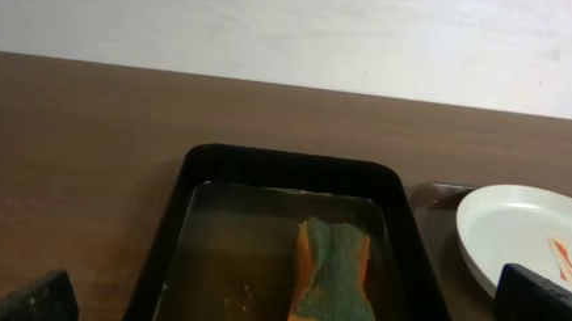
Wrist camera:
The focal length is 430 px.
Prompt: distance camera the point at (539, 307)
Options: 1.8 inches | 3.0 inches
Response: 3.0 inches

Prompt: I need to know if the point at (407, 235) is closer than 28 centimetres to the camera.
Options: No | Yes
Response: No

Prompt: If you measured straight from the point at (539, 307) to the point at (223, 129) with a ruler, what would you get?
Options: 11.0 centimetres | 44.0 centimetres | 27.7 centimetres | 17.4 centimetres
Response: 44.0 centimetres

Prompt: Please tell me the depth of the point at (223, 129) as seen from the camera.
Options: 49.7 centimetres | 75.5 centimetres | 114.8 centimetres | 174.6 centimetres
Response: 49.7 centimetres

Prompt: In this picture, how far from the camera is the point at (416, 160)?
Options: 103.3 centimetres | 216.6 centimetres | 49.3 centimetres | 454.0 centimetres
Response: 49.3 centimetres

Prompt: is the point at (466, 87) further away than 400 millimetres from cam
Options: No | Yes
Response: Yes

